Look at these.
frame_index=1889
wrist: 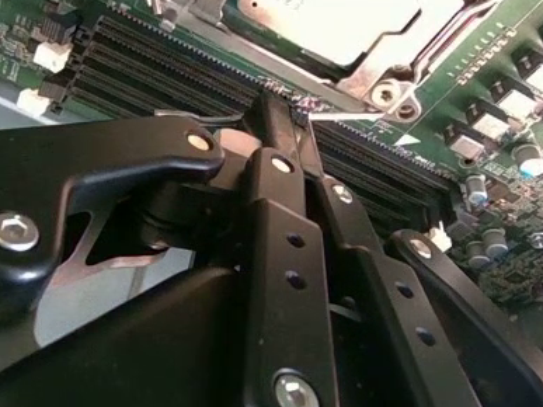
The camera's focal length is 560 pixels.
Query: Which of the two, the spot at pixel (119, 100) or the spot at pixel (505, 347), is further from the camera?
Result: the spot at pixel (119, 100)
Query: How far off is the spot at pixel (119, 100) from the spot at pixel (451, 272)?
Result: approximately 4.7 inches
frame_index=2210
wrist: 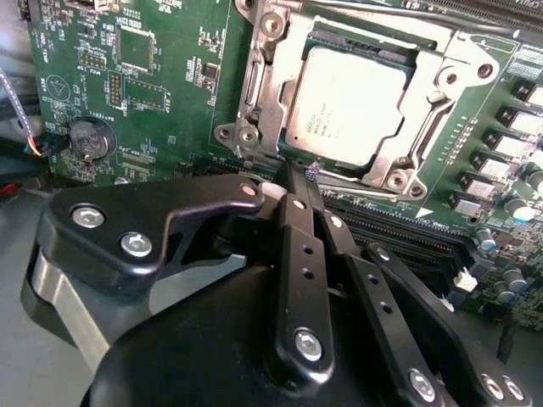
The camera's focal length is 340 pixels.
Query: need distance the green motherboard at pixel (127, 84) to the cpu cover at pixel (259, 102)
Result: approximately 2.5 inches
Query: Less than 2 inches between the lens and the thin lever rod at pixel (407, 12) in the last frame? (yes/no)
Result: no
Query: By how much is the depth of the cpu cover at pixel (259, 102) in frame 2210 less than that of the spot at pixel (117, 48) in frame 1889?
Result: 1.0 inches
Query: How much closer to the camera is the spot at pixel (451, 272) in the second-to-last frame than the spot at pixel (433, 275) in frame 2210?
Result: 2.3 inches
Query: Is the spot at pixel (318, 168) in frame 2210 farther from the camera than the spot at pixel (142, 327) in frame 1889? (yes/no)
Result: yes
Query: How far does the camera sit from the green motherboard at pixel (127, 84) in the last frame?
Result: approximately 6.1 inches
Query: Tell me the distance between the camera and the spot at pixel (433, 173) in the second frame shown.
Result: approximately 6.0 inches
